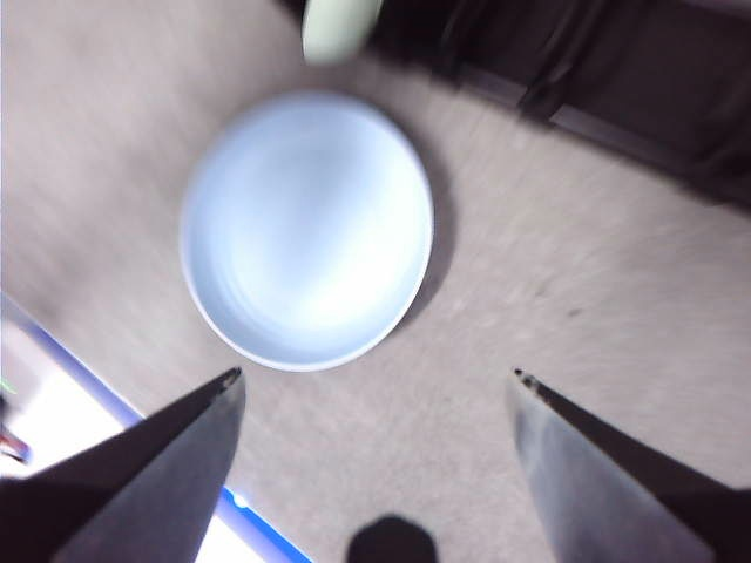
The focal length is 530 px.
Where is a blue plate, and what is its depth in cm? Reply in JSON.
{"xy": [308, 229], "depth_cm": 40.3}
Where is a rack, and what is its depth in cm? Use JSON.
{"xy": [610, 70], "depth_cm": 34.3}
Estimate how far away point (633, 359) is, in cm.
33.3
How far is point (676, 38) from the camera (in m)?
0.333
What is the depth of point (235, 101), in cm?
43.7
